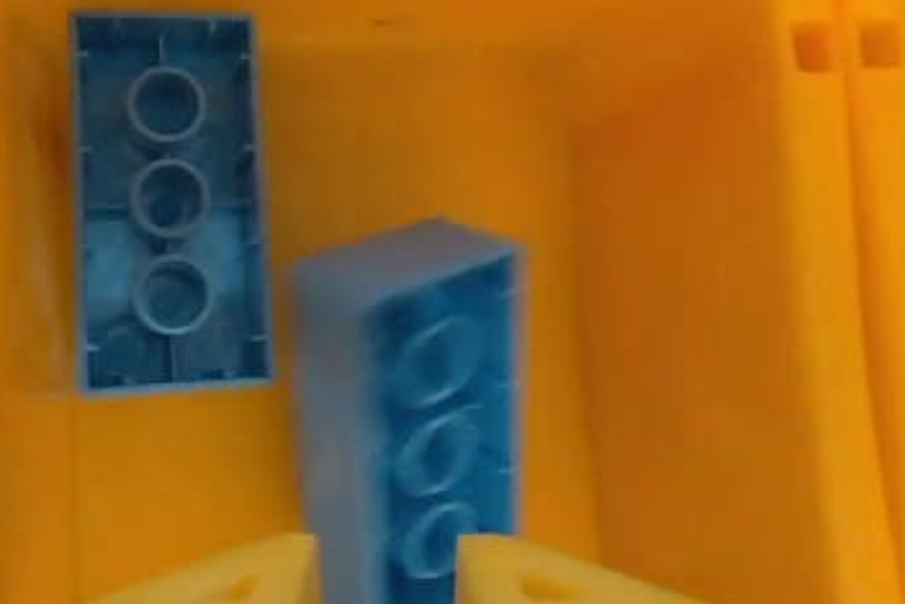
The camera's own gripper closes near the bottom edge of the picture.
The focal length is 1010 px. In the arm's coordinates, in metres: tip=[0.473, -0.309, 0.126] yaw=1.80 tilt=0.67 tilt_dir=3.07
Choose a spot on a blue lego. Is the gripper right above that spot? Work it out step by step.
Blue lego: at (410, 409)
Where the gripper would land: (267, 492)
Error right in the image ≈ 0.017 m
Error up in the image ≈ 0.015 m
Image right, in the arm's axes = (cos(yaw), sin(yaw)) = (cos(1.80), sin(1.80)) = (-0.227, 0.974)
Image up, in the arm's axes = (-sin(yaw), cos(yaw)) = (-0.974, -0.227)
Move = error right × image right + error up × image up = 0.017 × (-0.227, 0.974) + 0.015 × (-0.974, -0.227) = (-0.018, 0.013) m
Goal = tip + move = (0.473, -0.309) + (-0.018, 0.013) = (0.455, -0.296) m
Length of the move = √((-0.018)² + 0.013²) = 0.022 m
Lined up (within 0.02 m)? 0.022 ≥ 0.02, so no
